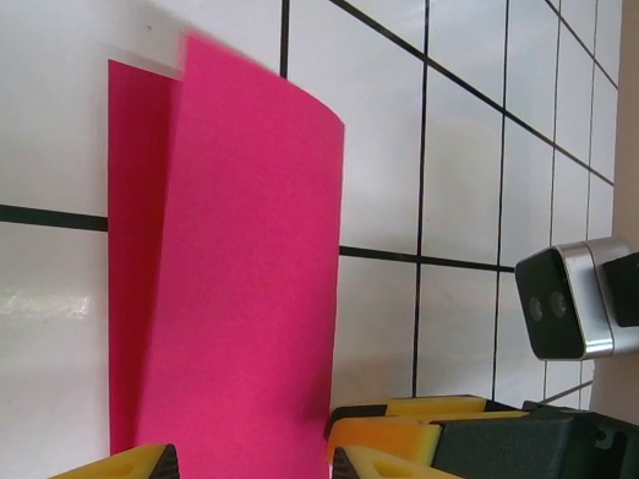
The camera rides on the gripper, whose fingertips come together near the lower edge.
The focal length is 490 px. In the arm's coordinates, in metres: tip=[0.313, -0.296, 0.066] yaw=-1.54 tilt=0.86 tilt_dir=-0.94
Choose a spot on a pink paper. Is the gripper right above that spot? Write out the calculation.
Pink paper: at (233, 386)
Where the gripper would land: (114, 411)
Gap right in the image: about 0.041 m
Gap up in the image: about 0.002 m
Image right, in the arm's axes = (cos(yaw), sin(yaw)) = (cos(-1.54), sin(-1.54)) = (0.031, -1.000)
Image up, in the arm's axes = (-sin(yaw), cos(yaw)) = (1.000, 0.031)
Move = gap right * image right + gap up * image up = 0.041 * (0.031, -1.000) + 0.002 * (1.000, 0.031) = (0.003, -0.041) m
Target = tip + move = (0.313, -0.296) + (0.003, -0.041) = (0.316, -0.337) m
Length of the move = sqrt(0.003^2 + (-0.041)^2) = 0.041 m
Lined up (within 0.02 m)? 0.041 >= 0.02, so no
